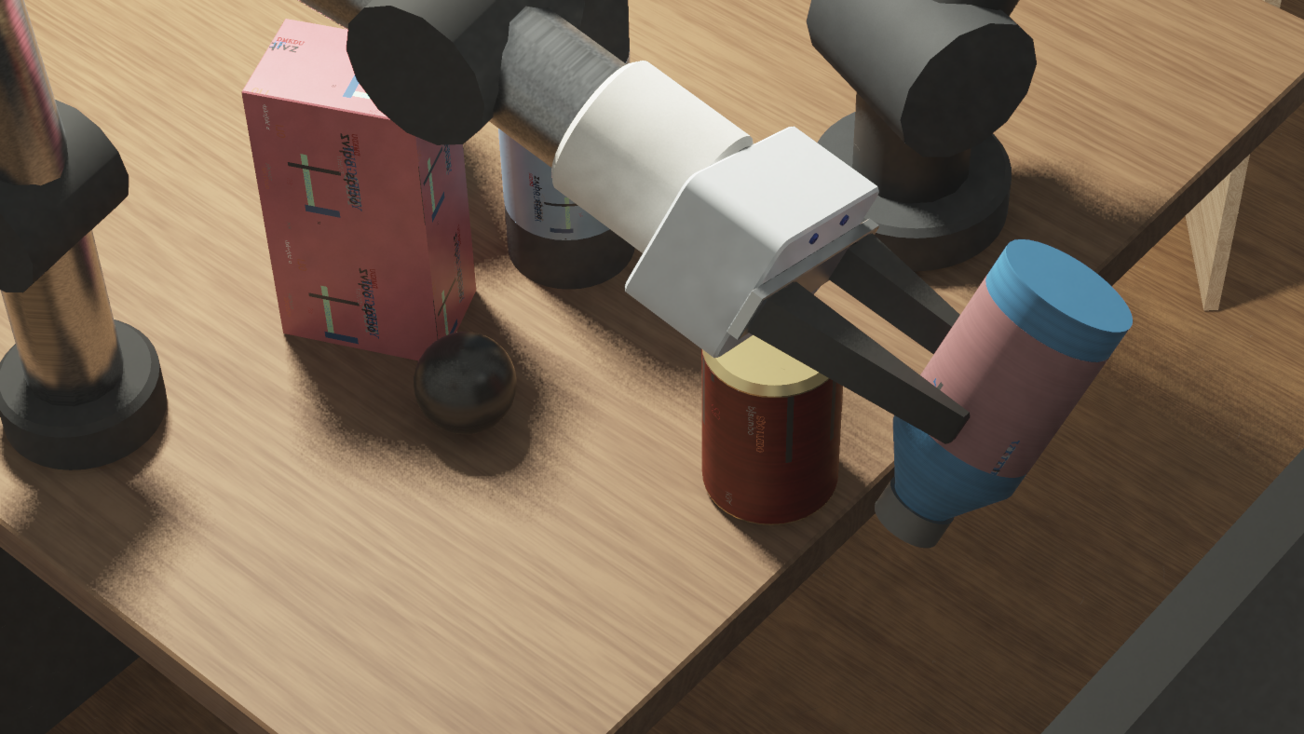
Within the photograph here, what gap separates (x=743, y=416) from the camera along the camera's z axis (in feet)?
4.376

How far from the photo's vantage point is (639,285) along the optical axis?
102.4cm

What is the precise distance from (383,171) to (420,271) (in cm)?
7.2

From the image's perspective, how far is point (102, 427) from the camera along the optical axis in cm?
141.0

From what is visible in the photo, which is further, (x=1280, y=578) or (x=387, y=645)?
(x=387, y=645)

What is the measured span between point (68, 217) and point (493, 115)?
33.7 cm

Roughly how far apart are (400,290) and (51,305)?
0.634 feet

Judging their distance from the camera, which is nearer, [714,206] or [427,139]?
[714,206]

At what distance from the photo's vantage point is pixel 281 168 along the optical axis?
55.10 inches

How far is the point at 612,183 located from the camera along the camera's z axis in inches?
41.11

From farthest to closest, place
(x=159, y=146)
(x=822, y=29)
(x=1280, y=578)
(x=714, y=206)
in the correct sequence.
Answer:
(x=159, y=146), (x=822, y=29), (x=714, y=206), (x=1280, y=578)

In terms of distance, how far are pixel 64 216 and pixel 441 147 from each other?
0.207 metres

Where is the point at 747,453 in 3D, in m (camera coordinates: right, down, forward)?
(0.050, 0.045, 1.353)

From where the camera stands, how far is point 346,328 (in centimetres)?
148.1

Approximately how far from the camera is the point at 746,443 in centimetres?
134.8

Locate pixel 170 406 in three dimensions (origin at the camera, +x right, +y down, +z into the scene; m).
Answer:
(-0.270, 0.022, 1.463)

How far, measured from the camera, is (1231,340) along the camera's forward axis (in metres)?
2.502

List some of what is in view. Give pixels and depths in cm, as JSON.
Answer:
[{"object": "can", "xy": [768, 434], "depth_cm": 133.9}, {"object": "bottle", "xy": [1003, 387], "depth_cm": 100.0}]
